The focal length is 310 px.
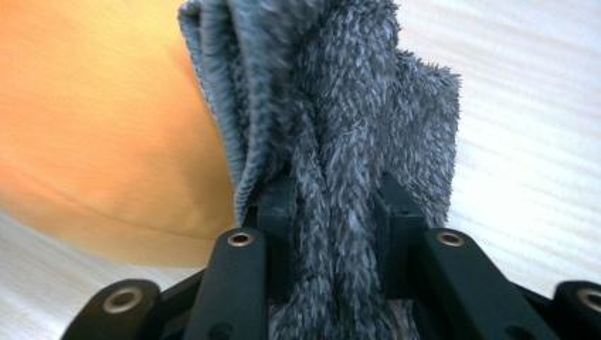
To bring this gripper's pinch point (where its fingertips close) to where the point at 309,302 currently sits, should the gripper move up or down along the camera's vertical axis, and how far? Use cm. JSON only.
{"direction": "down", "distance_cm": 2.5}

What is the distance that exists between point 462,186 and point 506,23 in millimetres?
150

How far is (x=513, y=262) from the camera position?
162 mm

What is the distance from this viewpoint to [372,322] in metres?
0.08

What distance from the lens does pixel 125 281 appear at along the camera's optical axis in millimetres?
61

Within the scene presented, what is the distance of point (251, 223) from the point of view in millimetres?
81

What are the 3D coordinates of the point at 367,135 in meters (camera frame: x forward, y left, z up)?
(0.088, -0.020, 0.010)

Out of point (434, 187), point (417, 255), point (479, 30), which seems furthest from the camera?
point (479, 30)

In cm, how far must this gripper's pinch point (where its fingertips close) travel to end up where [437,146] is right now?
4.9

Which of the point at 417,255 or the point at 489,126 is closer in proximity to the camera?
the point at 417,255

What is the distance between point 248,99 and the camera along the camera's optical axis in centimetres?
8.6

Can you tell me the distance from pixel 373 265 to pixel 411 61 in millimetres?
82

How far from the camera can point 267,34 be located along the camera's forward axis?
80mm

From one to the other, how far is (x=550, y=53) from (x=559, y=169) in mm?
98

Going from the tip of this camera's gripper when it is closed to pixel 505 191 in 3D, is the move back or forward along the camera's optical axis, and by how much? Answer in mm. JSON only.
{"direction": "forward", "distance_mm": 67}

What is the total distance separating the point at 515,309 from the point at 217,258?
5.4 centimetres

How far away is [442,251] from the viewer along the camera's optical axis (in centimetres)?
6.6

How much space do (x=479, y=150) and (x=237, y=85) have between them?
16.8 cm

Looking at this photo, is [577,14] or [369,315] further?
[577,14]

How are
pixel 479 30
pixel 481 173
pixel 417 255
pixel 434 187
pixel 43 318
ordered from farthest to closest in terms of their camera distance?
pixel 479 30, pixel 481 173, pixel 43 318, pixel 434 187, pixel 417 255

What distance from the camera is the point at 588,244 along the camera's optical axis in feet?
0.54

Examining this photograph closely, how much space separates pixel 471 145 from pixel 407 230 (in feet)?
0.48

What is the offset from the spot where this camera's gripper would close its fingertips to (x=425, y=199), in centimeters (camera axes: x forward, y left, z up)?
(0.4, -3.9, -0.2)

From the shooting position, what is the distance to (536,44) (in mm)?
227

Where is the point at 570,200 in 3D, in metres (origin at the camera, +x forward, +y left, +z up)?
(0.176, -0.157, -0.017)

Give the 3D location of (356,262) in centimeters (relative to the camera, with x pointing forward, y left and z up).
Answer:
(8.1, -1.5, -2.4)

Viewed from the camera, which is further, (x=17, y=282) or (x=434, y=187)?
(x=17, y=282)
